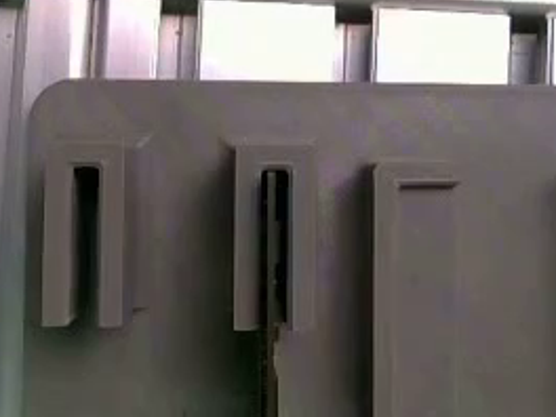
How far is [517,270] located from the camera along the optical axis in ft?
0.61

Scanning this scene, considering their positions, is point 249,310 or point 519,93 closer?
point 249,310

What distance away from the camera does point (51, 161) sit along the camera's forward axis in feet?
0.51

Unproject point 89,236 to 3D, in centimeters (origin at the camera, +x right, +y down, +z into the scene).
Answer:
(-3.7, 0.6, 16.4)

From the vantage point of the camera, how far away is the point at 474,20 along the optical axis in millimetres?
189

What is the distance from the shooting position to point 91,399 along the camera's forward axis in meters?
0.18

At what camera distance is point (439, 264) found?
0.18m

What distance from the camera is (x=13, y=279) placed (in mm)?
181

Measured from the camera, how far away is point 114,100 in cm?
17.7

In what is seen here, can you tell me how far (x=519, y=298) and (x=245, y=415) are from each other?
6.4cm

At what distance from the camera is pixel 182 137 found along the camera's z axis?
178 mm

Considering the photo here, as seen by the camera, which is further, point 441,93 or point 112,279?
point 441,93

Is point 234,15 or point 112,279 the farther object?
point 234,15

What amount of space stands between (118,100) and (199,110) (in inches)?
0.69

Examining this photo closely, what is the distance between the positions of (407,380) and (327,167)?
46mm

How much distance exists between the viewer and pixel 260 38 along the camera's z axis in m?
0.18

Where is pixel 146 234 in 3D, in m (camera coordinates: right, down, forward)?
(-0.028, 0.005, 0.178)

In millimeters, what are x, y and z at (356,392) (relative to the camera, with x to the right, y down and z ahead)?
(16, 39, 185)

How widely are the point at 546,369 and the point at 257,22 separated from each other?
0.320 ft

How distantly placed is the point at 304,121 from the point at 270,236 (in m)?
0.04

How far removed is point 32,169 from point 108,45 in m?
0.03
